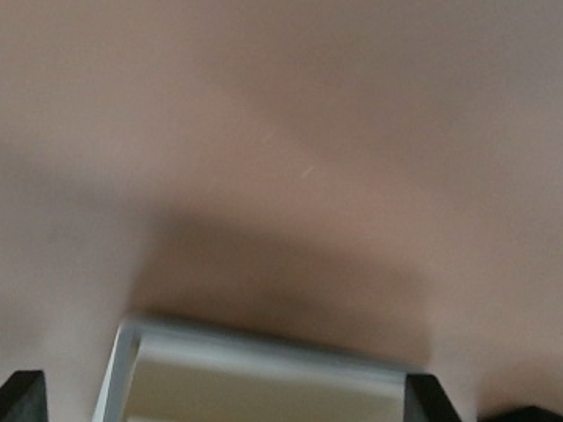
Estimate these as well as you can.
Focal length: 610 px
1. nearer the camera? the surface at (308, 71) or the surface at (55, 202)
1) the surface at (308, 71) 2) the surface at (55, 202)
1)
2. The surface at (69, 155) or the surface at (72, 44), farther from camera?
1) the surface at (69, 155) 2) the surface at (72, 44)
1)
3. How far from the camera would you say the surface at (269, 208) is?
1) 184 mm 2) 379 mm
2)
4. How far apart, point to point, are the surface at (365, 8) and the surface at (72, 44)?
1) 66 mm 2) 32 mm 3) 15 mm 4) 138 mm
4)
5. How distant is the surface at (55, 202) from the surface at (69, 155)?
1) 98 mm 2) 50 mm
2)
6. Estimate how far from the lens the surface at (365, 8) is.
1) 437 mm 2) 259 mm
2)
